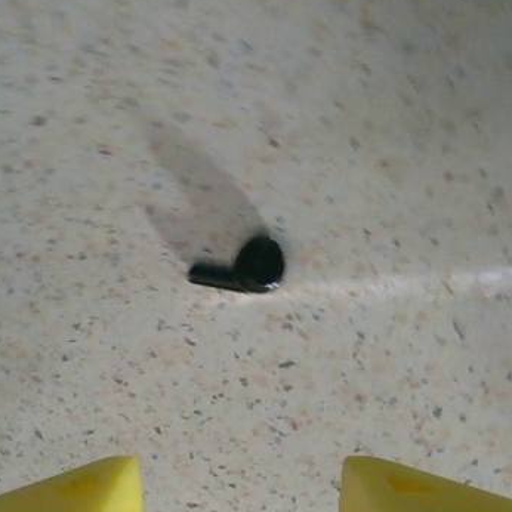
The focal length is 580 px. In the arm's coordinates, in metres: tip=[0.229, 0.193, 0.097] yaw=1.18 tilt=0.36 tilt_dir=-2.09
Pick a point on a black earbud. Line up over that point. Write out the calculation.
Black earbud: pixel (256, 271)
Going straight down, the gripper lands at: (342, 273)
Error right in the image ≈ -0.023 m
Error up in the image ≈ 0.001 m
Image right, in the arm's axes = (cos(yaw), sin(yaw)) = (cos(1.18), sin(1.18)) = (0.381, 0.925)
Image up, in the arm's axes = (-sin(yaw), cos(yaw)) = (-0.925, 0.381)
Move = error right × image right + error up × image up = -0.023 × (0.381, 0.925) + 0.001 × (-0.925, 0.381) = (-0.010, -0.021) m
Goal = tip + move = (0.229, 0.193) + (-0.010, -0.021) = (0.219, 0.172) m
Distance to move = √((-0.010)² + (-0.021)²) = 0.023 m
Lined up before the move (within 0.02 m)? 0.023 ≥ 0.02, so no
